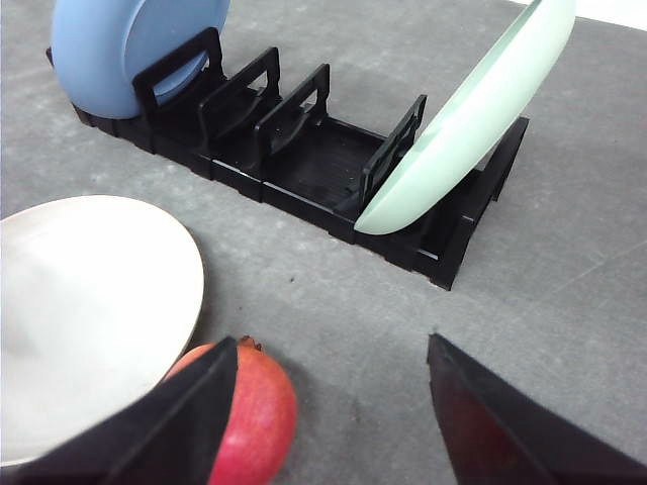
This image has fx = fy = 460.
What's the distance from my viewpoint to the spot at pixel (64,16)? The range from the camera to the spot at pixel (64,16) is 0.306 meters.
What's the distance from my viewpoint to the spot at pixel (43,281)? The range from the camera to the spot at pixel (43,281) is 0.347 meters.
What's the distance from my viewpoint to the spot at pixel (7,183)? The range from the camera to the spot at pixel (7,183) is 0.412 meters.
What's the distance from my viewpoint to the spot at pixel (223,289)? The range from the camera to the spot at pixel (223,289) is 0.344 meters.
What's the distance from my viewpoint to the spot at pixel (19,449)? The range from the camera to the spot at pixel (19,449) is 0.269 meters.
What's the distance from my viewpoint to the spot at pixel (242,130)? The range from the camera to the spot at pixel (242,130) is 0.427 meters.
